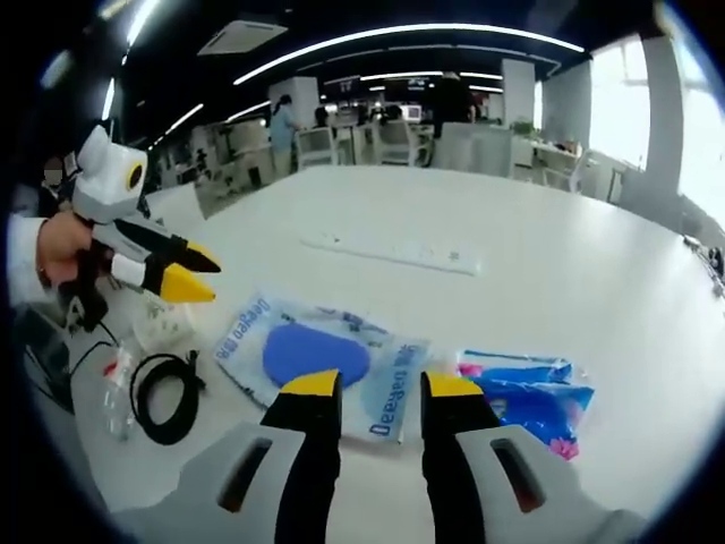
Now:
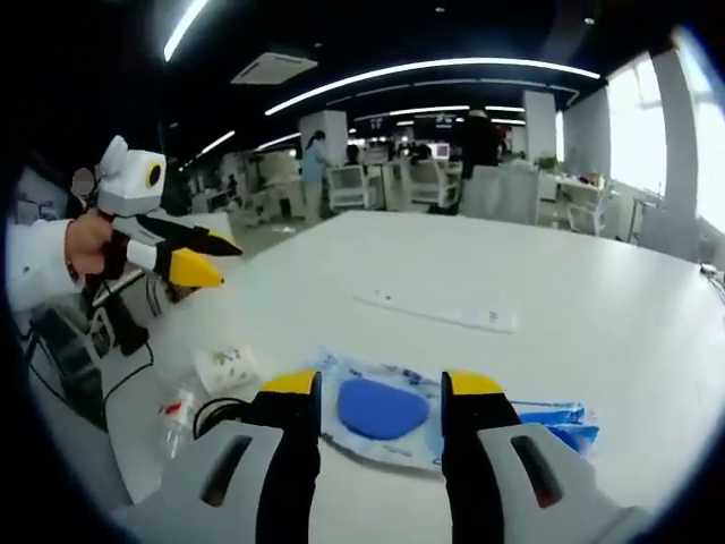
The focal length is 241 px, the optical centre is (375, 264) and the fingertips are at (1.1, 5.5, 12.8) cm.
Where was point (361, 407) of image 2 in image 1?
[289, 357]
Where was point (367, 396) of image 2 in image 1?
[297, 344]
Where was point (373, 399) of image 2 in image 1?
[304, 348]
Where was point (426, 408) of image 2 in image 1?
[367, 360]
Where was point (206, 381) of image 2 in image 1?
[141, 336]
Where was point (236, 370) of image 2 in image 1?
[168, 322]
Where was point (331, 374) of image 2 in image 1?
[260, 321]
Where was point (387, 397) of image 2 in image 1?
[321, 345]
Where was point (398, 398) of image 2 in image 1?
[333, 346]
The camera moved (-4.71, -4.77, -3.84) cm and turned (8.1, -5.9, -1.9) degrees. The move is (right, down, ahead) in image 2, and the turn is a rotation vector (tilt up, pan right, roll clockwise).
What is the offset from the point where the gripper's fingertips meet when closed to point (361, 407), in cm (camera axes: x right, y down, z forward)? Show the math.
Same point in image 1: (289, 357)
Lens distortion: too large to triangulate
Estimated depth ≈ 23.6 cm
Right of the camera ≈ -1.5 cm
Down from the camera ≈ 16.2 cm
From the fingertips = (right, down, depth) − fingertips = (-1.5, 16.2, 23.6) − (1.1, 5.5, 12.8) = (-2.6, 10.7, 10.8) cm
If I closed now, would that point be between the fingertips? no
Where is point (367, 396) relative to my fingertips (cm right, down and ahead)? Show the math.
Same point in image 1: (297, 344)
Lens distortion: too large to triangulate
Estimated depth ≈ 25.1 cm
Right of the camera ≈ -0.9 cm
Down from the camera ≈ 15.5 cm
From the fingertips = (right, down, depth) − fingertips = (-0.9, 15.5, 25.1) − (1.1, 5.5, 12.8) = (-2.0, 10.0, 12.3) cm
If I closed now, would that point be between the fingertips? no
